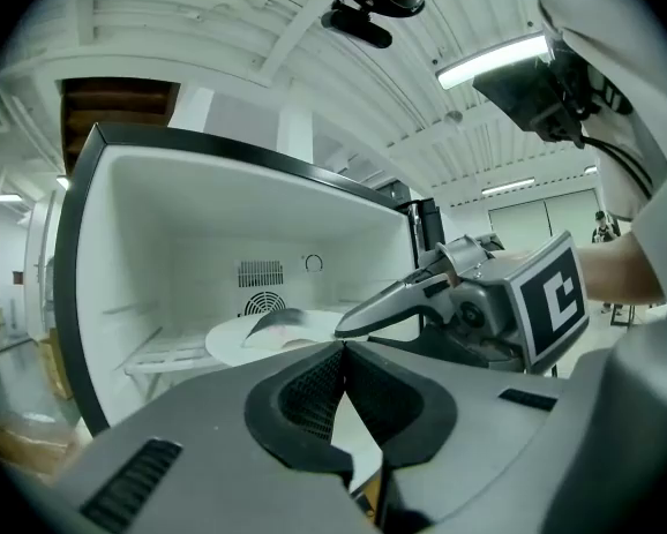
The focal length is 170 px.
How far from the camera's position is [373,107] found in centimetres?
199.1

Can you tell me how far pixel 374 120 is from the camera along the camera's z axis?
2238 millimetres

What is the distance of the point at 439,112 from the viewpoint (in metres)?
1.926

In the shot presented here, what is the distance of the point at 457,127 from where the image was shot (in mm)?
1960

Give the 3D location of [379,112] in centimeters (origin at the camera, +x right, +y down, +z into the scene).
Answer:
(68.1, -240.5, 206.9)

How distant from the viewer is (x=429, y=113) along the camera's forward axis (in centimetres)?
198.3

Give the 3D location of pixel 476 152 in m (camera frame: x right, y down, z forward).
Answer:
(3.178, -2.551, 2.712)

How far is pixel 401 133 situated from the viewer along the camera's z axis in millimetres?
2477

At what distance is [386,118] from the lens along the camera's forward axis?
218.0 cm

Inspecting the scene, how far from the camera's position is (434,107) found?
1856mm

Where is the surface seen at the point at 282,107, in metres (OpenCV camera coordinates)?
(-0.686, -2.014, 1.680)

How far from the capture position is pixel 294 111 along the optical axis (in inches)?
69.06
